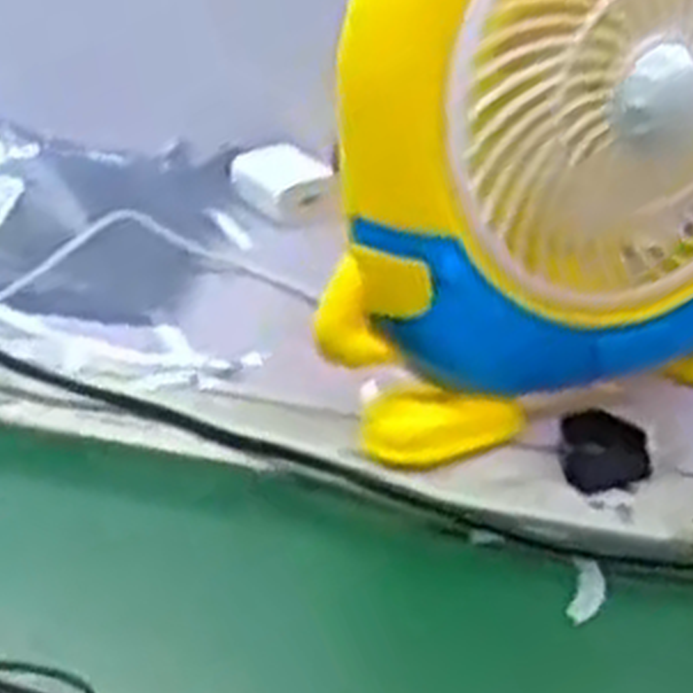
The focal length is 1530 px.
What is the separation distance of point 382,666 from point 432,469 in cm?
9.2

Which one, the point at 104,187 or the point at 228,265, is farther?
the point at 104,187

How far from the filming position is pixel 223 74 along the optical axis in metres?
1.02

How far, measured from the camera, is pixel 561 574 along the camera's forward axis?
580mm

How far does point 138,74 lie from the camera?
41.08 inches

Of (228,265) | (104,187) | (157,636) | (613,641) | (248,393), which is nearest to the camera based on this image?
(613,641)

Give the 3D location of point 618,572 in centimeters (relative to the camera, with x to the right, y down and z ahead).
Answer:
(10.4, 8.7, 57.9)

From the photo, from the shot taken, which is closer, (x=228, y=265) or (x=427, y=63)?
(x=427, y=63)

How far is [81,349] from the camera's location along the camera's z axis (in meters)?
0.73

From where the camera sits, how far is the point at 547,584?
0.58 m

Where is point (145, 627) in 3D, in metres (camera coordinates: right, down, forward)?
(-0.082, 0.116, 0.624)

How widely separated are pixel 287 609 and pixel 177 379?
142 millimetres

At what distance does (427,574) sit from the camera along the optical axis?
589mm

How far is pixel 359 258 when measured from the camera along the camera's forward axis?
0.61 metres

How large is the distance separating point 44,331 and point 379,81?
0.24 m

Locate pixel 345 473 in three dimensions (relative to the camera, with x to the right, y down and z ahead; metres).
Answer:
(0.000, 0.053, 0.628)

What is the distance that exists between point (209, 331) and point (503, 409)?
19.4 cm

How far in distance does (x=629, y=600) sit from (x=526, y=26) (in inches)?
8.89

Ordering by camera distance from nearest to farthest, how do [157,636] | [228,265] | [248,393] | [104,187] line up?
1. [157,636]
2. [248,393]
3. [228,265]
4. [104,187]

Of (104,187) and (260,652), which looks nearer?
(260,652)

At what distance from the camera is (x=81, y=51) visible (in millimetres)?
1055

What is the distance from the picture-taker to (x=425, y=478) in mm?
633

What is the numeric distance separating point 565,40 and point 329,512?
208mm
